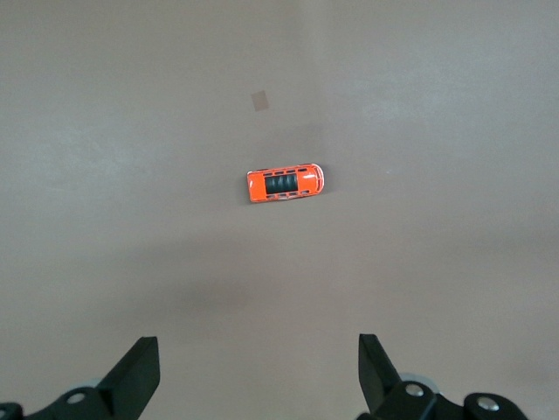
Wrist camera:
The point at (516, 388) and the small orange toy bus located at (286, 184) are 57 centimeters apart.
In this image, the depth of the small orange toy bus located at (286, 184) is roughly 53 centimeters.
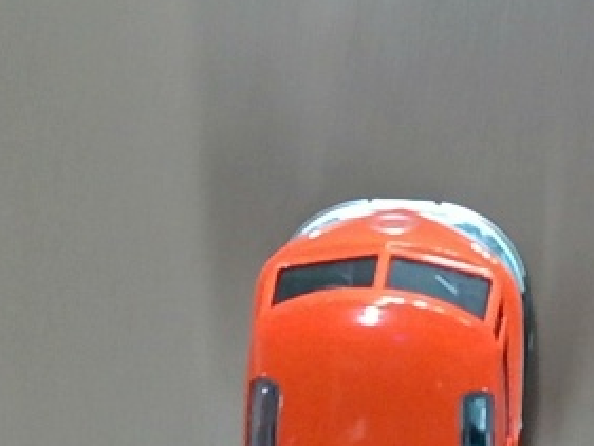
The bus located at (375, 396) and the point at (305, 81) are 7 centimeters apart.
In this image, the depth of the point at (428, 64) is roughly 17 centimeters.
